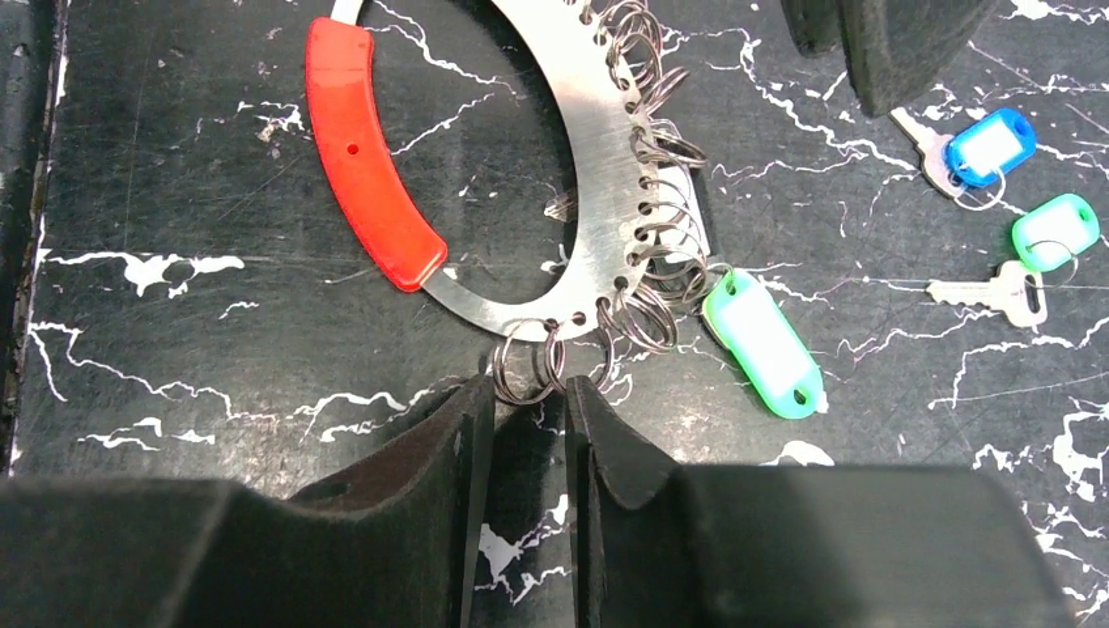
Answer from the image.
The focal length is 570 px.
- Seen by the camera, which item is not farther left, the green-tagged key at x=744, y=319 or the red grip?
- the green-tagged key
- Which direction, left or right, in the image should the red grip be carried to place it onto the green key at x=1057, y=232?
- right
- Turning the image 90 degrees clockwise, in which half would the blue-tagged key at x=991, y=147 land, bottom or top?
- bottom
- If a horizontal line sweeps up the photo from its bottom edge, which would it touch first, the red grip or the blue-tagged key at x=991, y=147?
- the red grip
- An arrow in the image starts at the green-tagged key at x=744, y=319 and ends at the green key at x=1057, y=232. Ignoring vertical movement, which way does it point, right or left?
- right
- Which side, left or right, should the arm veer to avoid clipping the blue-tagged key at x=991, y=147?
- left
